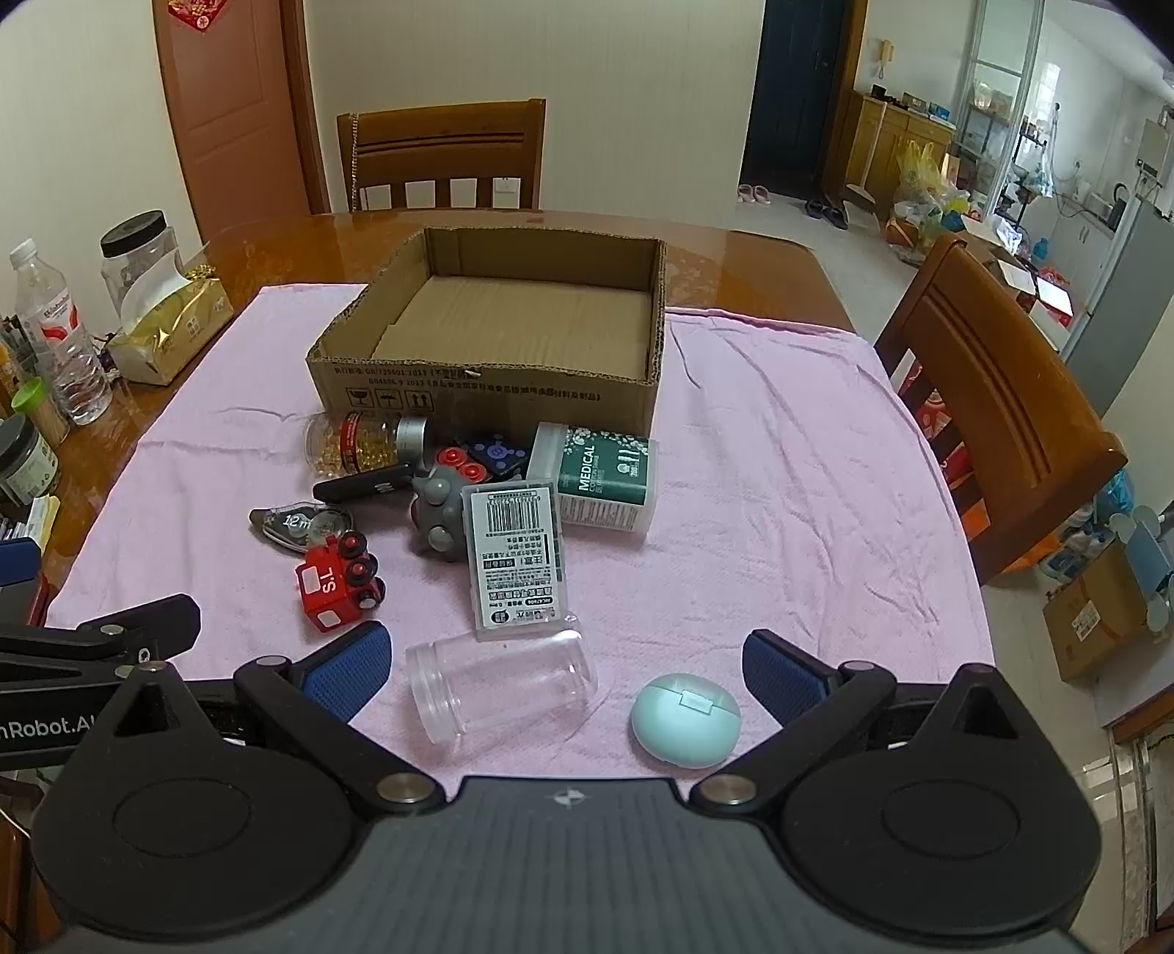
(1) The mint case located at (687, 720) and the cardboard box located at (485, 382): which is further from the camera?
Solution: The farther one is the cardboard box.
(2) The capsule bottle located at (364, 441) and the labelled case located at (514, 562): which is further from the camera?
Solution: The farther one is the capsule bottle.
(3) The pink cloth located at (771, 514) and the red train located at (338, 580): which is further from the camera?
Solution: The farther one is the pink cloth.
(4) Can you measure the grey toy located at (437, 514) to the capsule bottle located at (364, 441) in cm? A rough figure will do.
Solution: I get 9cm.
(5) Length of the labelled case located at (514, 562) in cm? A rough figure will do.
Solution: Looks like 8cm.
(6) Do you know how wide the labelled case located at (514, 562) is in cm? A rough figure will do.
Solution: 5cm or so.
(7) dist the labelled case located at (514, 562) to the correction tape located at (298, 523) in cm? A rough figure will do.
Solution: It comes to 16cm.
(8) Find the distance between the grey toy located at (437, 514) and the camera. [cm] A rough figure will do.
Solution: Looks like 32cm.
